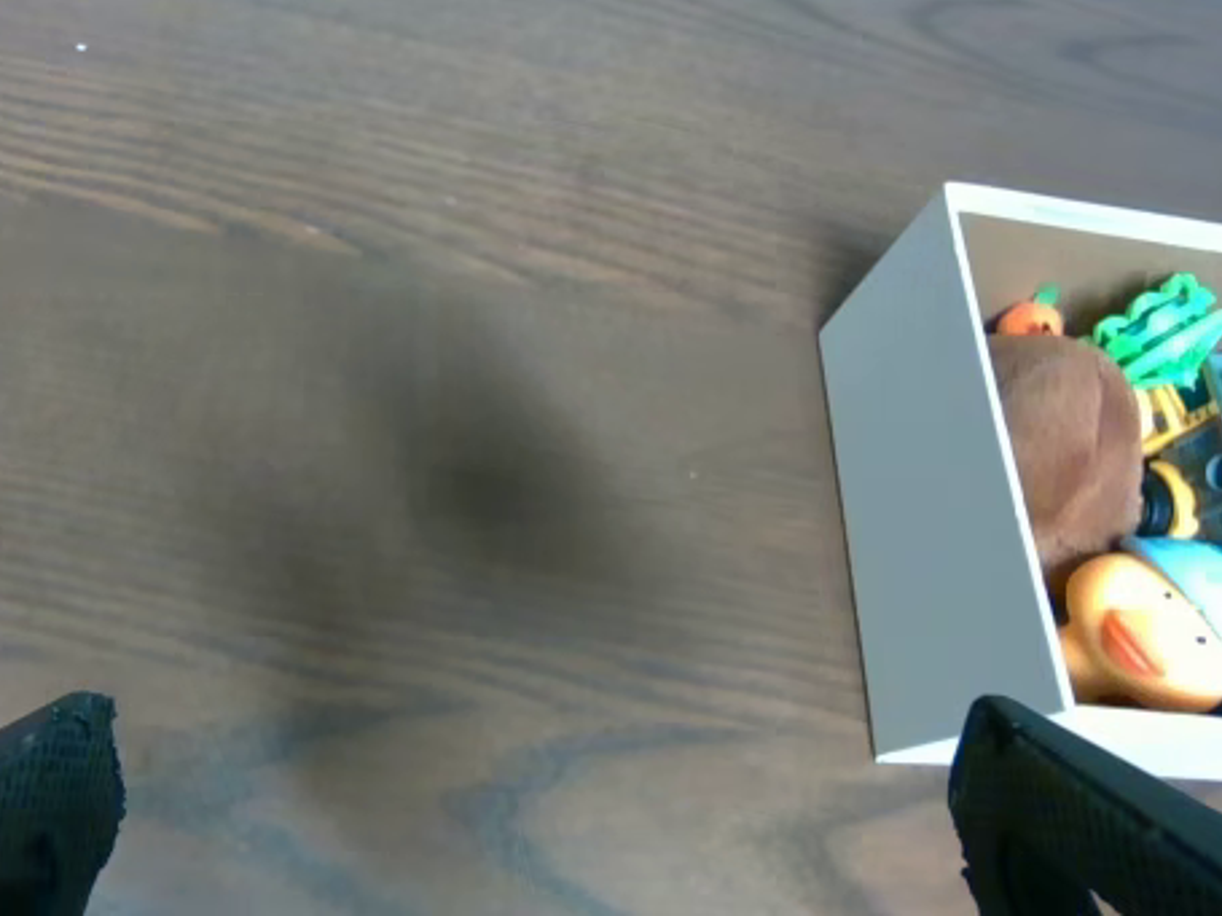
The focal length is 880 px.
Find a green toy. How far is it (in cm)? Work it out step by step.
Pixel: (1158, 339)
Edges: (1133, 298), (1200, 364)
Apparent size = sqrt((1200 - 1133)^2 + (364 - 298)^2) = 94 px
Actual size ≈ 3.6 cm
Distance from the camera = focal length * actual size / apparent size = 880 * 3.6 / 94 = 33.7 cm
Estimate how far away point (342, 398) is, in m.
0.35
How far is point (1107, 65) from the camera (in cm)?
53.6
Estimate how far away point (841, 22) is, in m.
0.51
